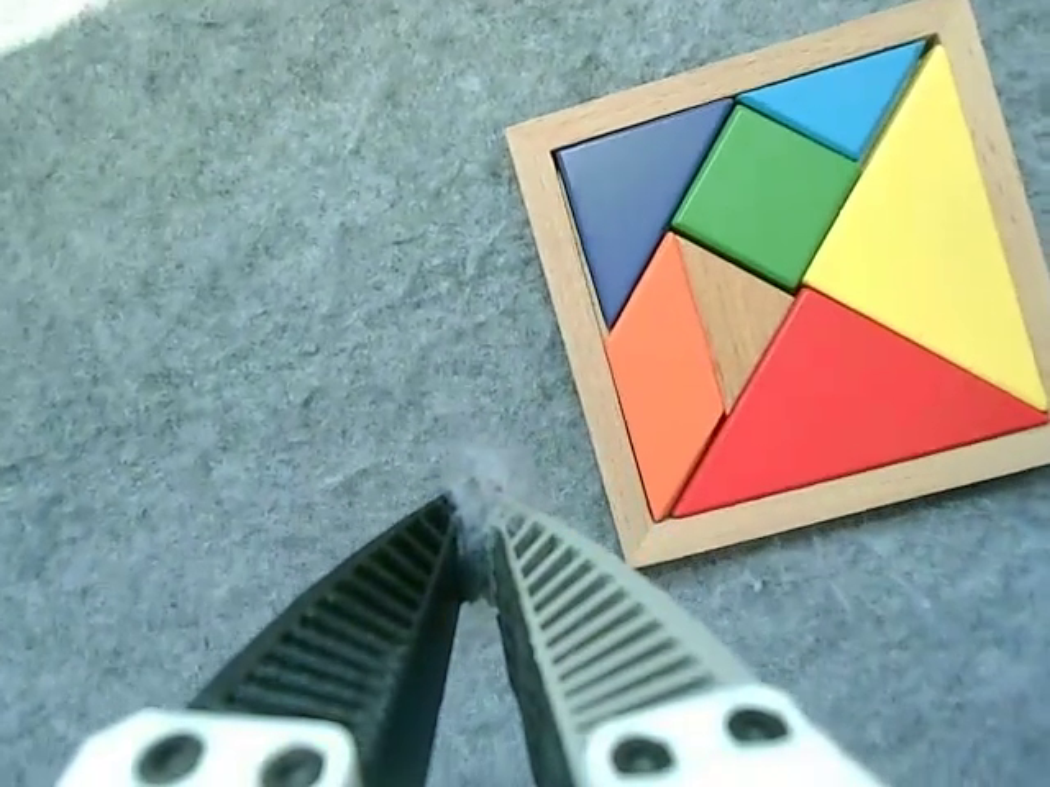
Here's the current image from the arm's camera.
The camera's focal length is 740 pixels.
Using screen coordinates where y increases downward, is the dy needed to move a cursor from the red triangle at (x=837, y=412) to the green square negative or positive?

Negative

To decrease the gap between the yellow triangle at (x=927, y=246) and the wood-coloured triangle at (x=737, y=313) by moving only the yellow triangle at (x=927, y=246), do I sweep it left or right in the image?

Left

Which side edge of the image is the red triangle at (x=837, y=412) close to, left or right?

Right

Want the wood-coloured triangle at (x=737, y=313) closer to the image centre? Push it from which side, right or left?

Right

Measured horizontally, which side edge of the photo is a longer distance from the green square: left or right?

Left

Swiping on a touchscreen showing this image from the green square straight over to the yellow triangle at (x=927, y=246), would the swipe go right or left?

Right

